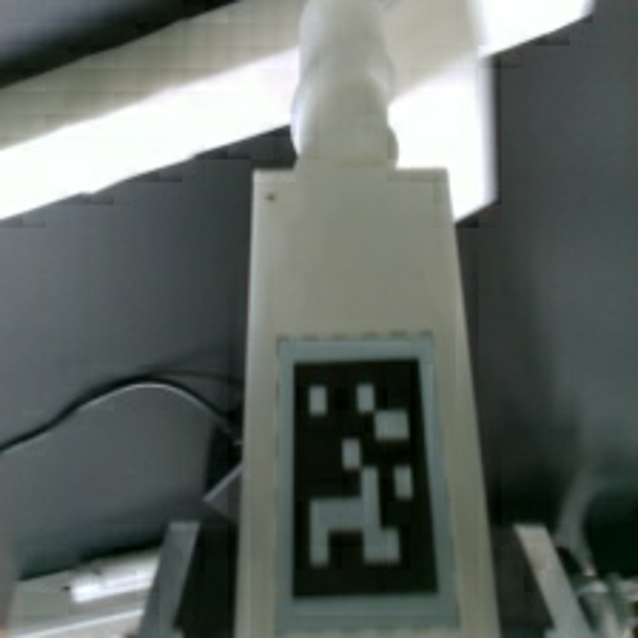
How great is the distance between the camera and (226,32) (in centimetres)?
19.8

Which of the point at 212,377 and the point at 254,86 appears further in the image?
the point at 212,377

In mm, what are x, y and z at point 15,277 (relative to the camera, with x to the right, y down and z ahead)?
(-187, -12, 274)

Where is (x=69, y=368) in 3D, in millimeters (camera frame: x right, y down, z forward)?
(-177, 22, 315)

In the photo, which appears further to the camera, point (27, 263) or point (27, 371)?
point (27, 371)

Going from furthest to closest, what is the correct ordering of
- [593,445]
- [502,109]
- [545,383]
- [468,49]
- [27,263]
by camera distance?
[593,445] → [545,383] → [27,263] → [502,109] → [468,49]

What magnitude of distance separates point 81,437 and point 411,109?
323 mm

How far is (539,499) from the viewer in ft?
1.495

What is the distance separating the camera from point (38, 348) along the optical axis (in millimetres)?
304

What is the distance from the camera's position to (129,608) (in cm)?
44.1

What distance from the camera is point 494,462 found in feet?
1.365

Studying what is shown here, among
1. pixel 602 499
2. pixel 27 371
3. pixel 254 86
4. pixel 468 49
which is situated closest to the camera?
pixel 468 49

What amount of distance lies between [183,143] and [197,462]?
8.63 inches

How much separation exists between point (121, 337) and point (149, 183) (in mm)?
84

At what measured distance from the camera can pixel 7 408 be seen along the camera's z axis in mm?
330

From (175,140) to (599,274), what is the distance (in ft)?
0.906

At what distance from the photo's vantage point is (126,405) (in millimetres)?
338

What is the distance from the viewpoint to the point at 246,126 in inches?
7.86

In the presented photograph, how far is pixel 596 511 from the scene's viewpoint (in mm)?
477

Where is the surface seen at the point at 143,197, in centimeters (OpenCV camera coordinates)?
(-10.1, -3.7, 25.4)

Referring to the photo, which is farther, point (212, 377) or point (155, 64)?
point (212, 377)

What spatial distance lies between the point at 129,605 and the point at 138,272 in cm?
25.1

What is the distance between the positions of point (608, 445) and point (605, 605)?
123 millimetres
